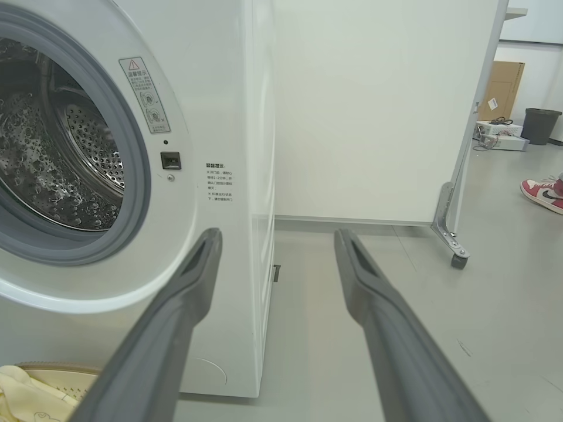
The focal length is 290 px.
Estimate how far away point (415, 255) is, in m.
1.003
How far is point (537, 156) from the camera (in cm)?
217.9
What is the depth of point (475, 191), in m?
1.534
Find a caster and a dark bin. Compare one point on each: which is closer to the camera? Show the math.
Caster: pixel (458, 261), depth ~ 92.7 cm
Dark bin: pixel (541, 118), depth ~ 228.8 cm
Compare the depths: 92.7 < 228.8
Closer: caster
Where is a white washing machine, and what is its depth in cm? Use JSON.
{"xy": [82, 110], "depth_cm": 63.6}
